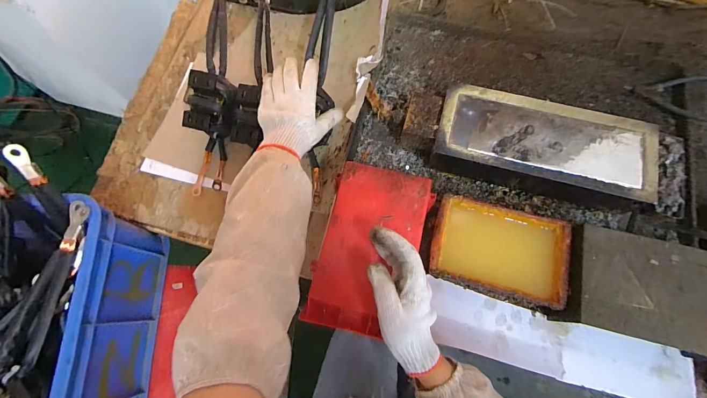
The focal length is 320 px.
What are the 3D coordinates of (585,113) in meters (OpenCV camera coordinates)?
(0.381, -0.141, 0.531)

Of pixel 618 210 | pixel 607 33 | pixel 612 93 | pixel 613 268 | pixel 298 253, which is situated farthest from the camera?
pixel 607 33

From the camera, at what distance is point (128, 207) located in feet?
2.00

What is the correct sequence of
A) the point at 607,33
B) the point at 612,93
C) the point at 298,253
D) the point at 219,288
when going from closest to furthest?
the point at 219,288 < the point at 298,253 < the point at 612,93 < the point at 607,33

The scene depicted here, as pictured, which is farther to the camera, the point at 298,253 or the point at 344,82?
the point at 344,82

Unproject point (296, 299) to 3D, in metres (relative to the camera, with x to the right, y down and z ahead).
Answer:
(-0.066, 0.116, 0.370)

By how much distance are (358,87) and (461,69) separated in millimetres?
223

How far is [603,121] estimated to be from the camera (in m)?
0.53

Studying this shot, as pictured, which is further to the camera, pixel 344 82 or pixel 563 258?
pixel 344 82

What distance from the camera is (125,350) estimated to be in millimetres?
532

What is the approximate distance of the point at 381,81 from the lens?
2.151 ft

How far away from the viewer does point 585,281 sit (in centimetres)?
45.1

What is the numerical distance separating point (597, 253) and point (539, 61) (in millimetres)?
405

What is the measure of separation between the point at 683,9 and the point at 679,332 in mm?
699

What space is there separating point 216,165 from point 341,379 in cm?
44.9

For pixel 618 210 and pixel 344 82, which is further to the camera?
pixel 344 82

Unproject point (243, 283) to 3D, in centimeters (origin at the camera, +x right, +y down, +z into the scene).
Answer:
(-10.1, 7.8, 29.6)

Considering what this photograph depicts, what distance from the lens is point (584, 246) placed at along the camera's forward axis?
467 mm

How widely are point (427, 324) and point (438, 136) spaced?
0.990ft

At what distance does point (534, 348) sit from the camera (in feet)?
1.62

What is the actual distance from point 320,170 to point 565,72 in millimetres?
532

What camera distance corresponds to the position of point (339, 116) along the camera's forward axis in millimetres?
522

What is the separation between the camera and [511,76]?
645 mm
